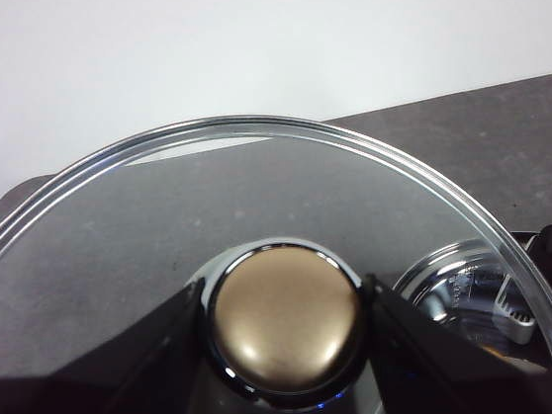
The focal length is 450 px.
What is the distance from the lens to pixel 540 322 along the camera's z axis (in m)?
0.16

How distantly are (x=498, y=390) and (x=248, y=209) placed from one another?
2.094 ft

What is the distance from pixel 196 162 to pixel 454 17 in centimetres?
50.0

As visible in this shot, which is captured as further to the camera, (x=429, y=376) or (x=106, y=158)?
(x=106, y=158)

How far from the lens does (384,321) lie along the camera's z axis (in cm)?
10.3

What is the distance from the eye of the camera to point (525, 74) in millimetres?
804

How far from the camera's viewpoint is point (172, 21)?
0.69m

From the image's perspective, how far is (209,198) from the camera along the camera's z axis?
2.406 ft

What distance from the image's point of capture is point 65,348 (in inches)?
22.40

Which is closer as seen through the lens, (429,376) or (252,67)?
(429,376)

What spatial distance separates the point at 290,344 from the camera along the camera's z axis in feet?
0.34

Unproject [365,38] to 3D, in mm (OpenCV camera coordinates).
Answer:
(148, -280, 737)

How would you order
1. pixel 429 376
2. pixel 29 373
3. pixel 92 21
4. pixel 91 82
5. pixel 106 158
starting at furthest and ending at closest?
pixel 91 82, pixel 92 21, pixel 29 373, pixel 106 158, pixel 429 376

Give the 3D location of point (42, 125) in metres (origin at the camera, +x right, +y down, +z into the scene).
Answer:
(-0.405, -0.141, 0.789)

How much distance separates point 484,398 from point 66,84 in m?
0.81

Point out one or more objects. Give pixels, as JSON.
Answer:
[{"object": "round glass lid", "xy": [159, 219]}]

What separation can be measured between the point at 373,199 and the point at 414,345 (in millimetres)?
581

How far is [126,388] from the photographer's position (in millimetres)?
77
